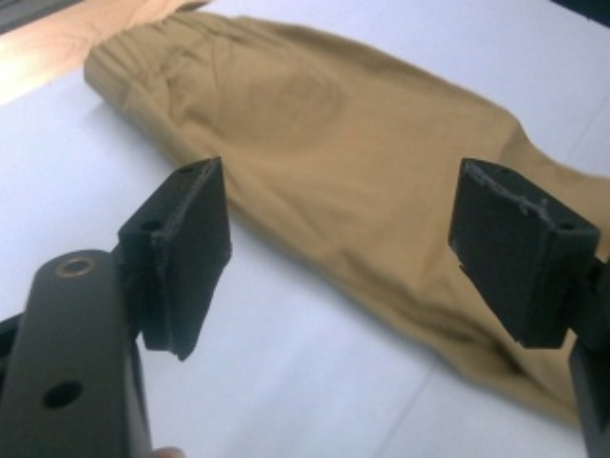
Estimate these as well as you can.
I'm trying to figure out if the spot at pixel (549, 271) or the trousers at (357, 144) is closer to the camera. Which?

The spot at pixel (549, 271)

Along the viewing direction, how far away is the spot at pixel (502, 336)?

18.8 cm

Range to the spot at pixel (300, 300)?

21.6 cm

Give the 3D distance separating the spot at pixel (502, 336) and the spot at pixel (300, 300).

9.8 cm

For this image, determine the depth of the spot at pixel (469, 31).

36.1 cm

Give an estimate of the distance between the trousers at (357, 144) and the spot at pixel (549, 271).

19.9 cm

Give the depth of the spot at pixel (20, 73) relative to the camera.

31.2 cm

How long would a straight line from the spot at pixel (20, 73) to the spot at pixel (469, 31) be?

36.8 cm

